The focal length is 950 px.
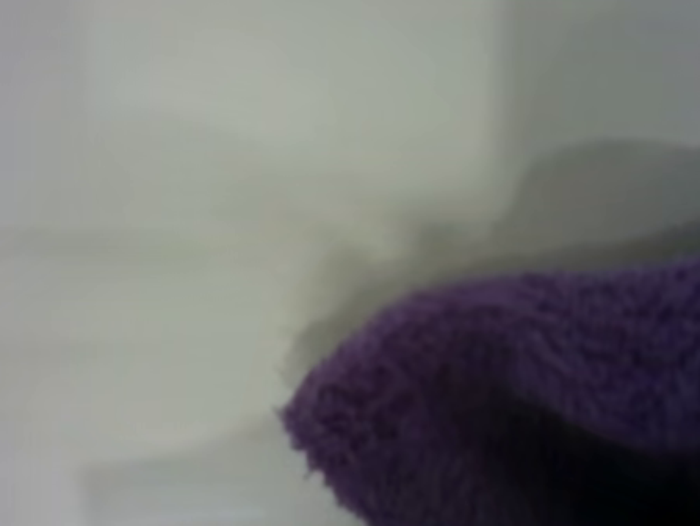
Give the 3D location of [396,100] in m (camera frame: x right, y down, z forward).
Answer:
(0.006, -0.019, 0.114)

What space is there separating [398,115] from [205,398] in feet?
0.146

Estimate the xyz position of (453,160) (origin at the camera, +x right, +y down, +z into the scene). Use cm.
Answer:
(1.3, -1.3, 11.7)

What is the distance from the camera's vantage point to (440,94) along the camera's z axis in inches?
4.50

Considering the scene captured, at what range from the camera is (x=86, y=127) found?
11.1 cm

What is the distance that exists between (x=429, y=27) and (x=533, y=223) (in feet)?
0.091

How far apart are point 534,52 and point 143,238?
0.052 metres

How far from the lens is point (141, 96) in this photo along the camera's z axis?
0.364 feet

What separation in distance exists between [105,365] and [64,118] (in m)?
0.032

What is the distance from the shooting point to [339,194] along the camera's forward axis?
4.62 inches

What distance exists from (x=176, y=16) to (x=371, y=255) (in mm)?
37

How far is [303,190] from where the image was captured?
117mm

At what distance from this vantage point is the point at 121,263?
0.118 meters

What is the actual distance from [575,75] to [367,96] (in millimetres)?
25

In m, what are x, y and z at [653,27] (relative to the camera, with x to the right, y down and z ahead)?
(0.035, -0.027, 0.112)

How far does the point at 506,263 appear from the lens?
12.3 cm

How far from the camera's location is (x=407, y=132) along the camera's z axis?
0.115 m

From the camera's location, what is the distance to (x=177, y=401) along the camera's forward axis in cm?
12.5
